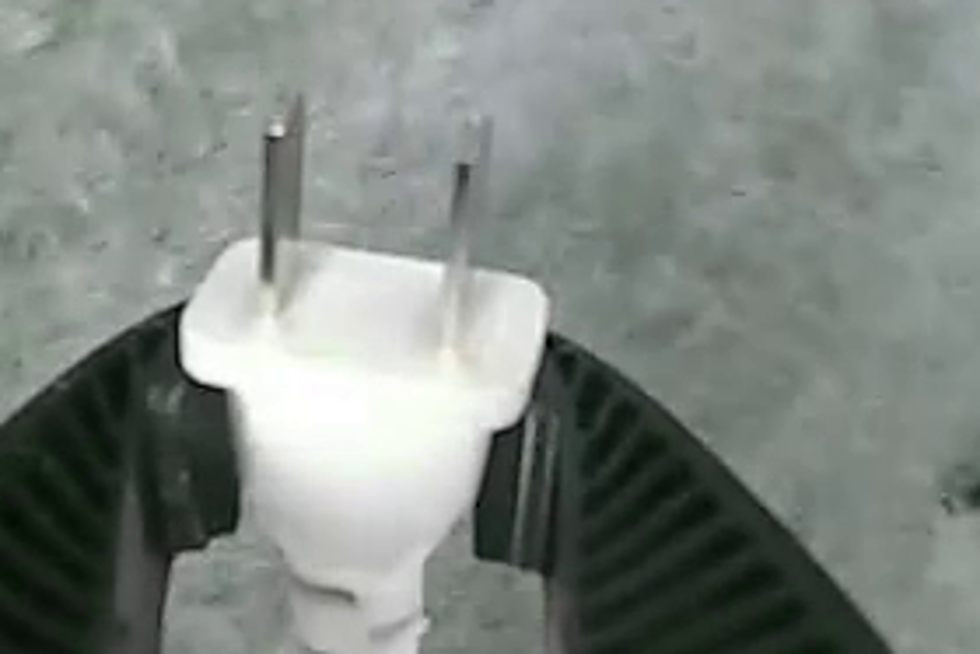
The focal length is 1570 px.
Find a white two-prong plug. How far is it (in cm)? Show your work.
Location: (372, 368)
Opposite edges: (181, 327), (483, 448)
Apparent size = sqrt((483 - 181)**2 + (448 - 327)**2) = 325 px
True size ~ 2.4 cm
Distance from the camera = focal length * true size / apparent size = 1570 * 2.4 / 325 = 11.6 cm
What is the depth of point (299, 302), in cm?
11.8
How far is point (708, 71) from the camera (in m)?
0.220
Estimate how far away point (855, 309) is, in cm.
23.9
